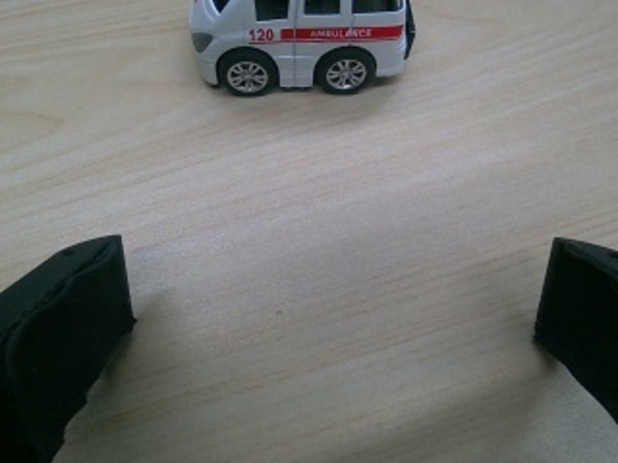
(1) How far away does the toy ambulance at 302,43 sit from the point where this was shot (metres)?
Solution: 0.112 m
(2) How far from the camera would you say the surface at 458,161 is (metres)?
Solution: 0.117 m
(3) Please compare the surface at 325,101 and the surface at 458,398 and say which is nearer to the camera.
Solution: the surface at 458,398
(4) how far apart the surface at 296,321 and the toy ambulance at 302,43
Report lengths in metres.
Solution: 0.073 m
